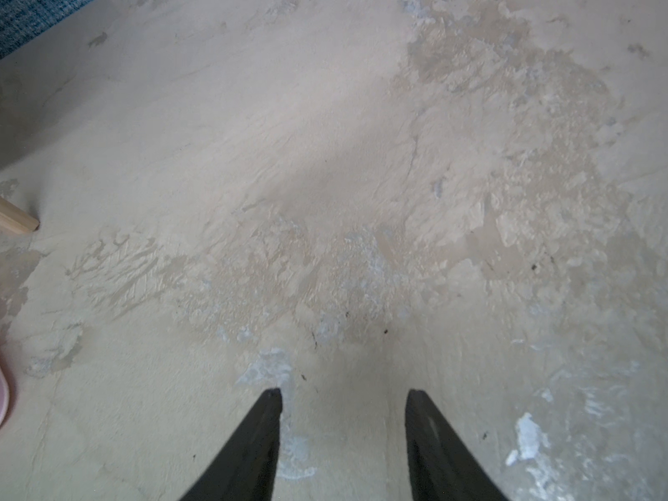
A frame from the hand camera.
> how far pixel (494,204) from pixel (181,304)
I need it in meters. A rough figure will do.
0.19
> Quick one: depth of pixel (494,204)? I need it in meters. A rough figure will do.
0.15
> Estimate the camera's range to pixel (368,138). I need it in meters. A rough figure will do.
0.18
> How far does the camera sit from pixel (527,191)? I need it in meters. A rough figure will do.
0.15
